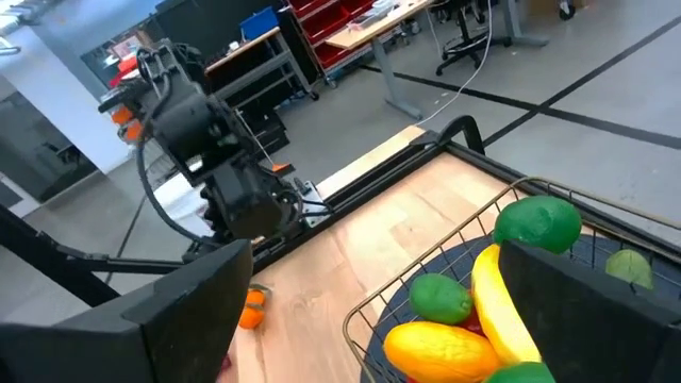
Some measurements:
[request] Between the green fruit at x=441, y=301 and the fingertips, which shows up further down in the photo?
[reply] the green fruit at x=441, y=301
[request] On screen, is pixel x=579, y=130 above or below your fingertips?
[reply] above
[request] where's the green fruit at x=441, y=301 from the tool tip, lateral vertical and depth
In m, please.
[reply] 0.084 to the right / 0.156 down / 0.175 forward
